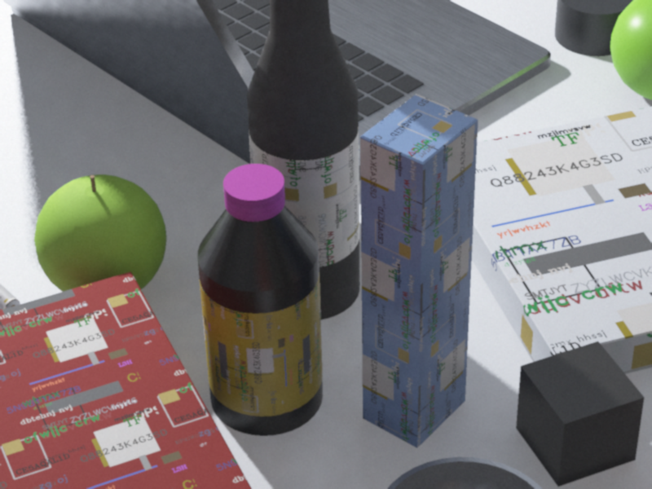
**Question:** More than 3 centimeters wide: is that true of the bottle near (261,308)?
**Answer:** yep

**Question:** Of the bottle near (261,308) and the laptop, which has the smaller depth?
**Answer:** the bottle

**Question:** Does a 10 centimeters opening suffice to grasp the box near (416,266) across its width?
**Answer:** yep

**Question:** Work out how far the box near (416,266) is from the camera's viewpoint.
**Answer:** 79.2 centimeters

